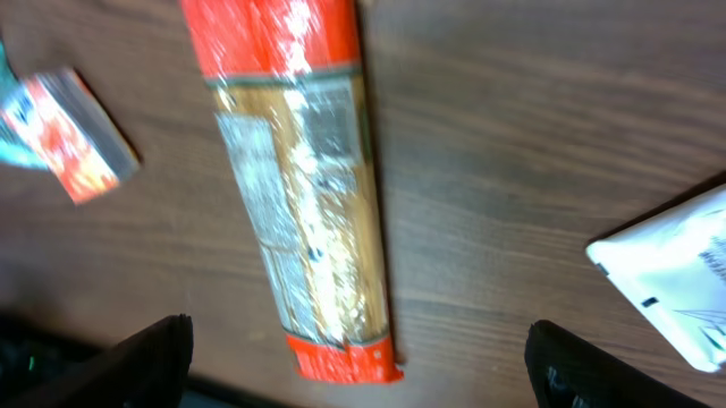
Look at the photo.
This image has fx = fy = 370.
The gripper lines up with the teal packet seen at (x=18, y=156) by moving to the left.
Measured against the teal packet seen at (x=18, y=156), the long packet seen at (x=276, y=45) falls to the right in the image.
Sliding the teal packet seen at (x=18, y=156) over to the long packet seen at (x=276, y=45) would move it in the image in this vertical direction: up.
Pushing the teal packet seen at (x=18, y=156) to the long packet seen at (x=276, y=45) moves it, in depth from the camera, closer
